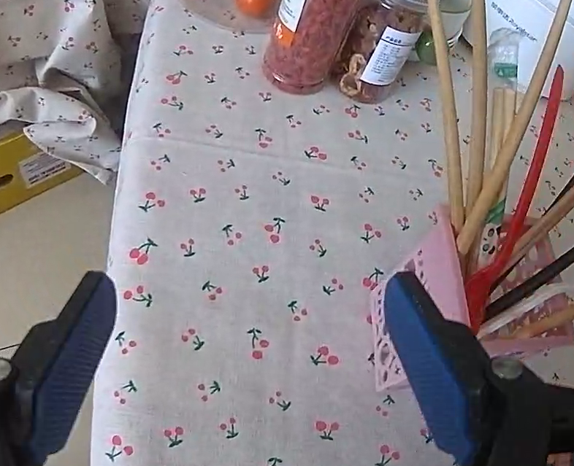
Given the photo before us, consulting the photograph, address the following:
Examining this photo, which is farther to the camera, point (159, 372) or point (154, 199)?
point (154, 199)

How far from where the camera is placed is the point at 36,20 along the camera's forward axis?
15.42 inches

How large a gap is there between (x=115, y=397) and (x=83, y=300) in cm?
15.1

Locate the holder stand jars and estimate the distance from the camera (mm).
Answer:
(320, 12), 292 mm

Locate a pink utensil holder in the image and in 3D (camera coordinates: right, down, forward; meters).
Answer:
(446, 274), at (0.074, 0.021, 0.200)

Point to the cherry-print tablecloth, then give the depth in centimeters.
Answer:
(269,216), 29.8 centimeters

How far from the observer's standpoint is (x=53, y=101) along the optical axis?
464mm

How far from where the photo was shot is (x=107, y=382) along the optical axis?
0.740 ft

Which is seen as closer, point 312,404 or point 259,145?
point 312,404

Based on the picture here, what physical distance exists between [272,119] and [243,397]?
0.208 meters

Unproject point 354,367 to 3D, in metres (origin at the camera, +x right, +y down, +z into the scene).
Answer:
(0.042, 0.083, 0.265)

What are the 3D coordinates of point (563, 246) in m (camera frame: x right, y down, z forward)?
(0.262, 0.022, 0.368)

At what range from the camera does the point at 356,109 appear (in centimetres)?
37.5

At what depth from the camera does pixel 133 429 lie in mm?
213

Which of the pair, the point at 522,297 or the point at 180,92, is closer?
the point at 522,297

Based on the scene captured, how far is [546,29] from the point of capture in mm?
388

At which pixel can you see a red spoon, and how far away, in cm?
(535, 173), 22.2 cm

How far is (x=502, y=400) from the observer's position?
0.243ft

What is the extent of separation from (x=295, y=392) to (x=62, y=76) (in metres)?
0.437

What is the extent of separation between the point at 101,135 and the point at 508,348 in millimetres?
499

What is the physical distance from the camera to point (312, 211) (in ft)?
1.019
